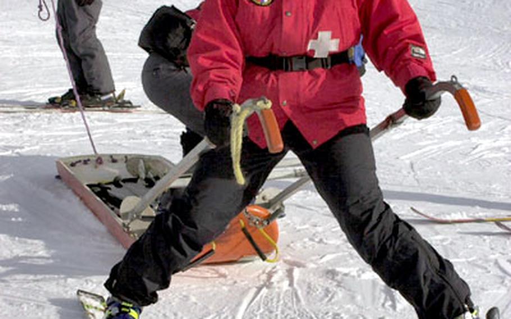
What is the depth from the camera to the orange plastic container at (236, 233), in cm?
362.5
